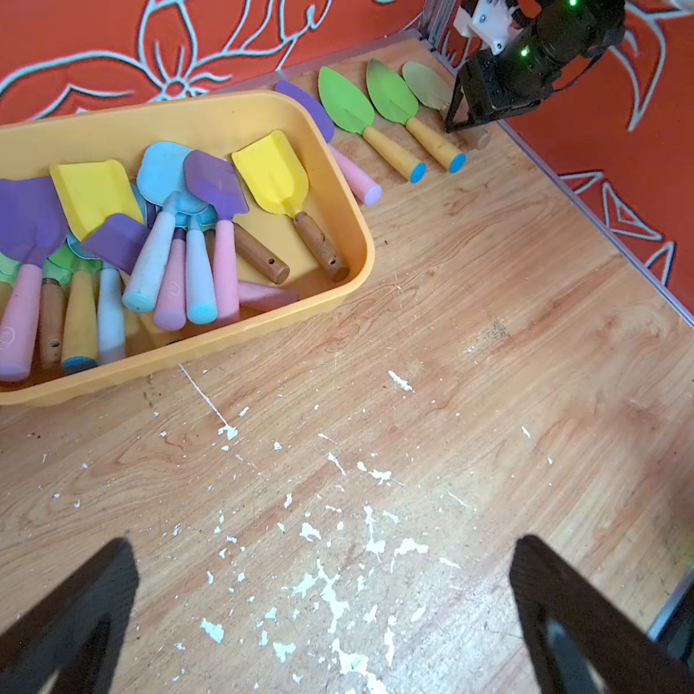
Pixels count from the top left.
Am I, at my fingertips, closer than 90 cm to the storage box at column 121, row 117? Yes
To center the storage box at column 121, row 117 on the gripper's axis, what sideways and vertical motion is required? Left 19.5 cm / up 9.4 cm
